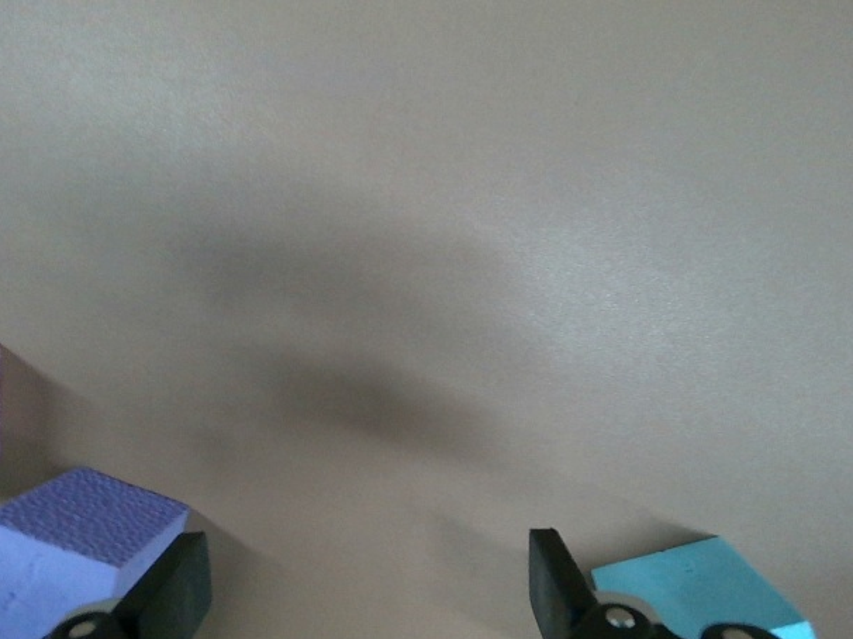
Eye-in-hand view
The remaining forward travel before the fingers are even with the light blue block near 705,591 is 40 millimetres.
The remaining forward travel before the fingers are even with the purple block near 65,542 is 43 millimetres.
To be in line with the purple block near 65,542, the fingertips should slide 120 millimetres left.
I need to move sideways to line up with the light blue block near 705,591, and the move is 128 millimetres right.
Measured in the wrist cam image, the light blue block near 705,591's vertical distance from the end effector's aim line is 43 millimetres down.
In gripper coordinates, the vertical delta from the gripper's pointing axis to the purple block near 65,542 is 24 millimetres down.
